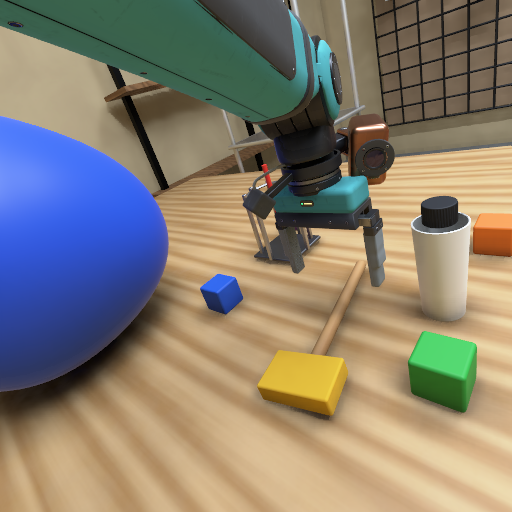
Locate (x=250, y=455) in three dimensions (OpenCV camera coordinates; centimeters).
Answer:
(-0.6, 20.6, 33.3)

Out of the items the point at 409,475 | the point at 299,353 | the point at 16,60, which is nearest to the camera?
the point at 409,475

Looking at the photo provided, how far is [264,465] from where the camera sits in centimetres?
32.0

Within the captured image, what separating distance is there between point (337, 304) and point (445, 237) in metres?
0.176

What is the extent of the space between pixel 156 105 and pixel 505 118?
9.807 ft

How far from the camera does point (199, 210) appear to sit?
1200mm

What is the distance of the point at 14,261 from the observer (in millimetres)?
349

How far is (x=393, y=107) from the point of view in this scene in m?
3.264

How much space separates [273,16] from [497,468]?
1.230ft

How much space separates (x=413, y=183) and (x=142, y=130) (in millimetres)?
1679

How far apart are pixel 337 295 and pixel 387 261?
11.9cm

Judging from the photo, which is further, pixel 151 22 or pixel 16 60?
pixel 16 60

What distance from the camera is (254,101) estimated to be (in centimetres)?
22.1

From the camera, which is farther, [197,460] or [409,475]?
[197,460]

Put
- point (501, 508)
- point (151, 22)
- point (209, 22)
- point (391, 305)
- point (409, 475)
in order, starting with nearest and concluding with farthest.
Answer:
point (151, 22), point (209, 22), point (501, 508), point (409, 475), point (391, 305)

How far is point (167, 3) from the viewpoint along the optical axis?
0.118 m

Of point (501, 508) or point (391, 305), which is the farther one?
point (391, 305)

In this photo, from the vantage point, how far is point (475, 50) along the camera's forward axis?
104.72 inches

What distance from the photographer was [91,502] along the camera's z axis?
1.110ft

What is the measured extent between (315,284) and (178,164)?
2.001 metres

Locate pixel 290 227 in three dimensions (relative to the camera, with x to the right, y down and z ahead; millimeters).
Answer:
(48, -40, 451)

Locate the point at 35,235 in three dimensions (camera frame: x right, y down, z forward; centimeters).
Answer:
(-24.6, -2.3, 36.0)

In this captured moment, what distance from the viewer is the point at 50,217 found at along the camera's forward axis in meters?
0.373
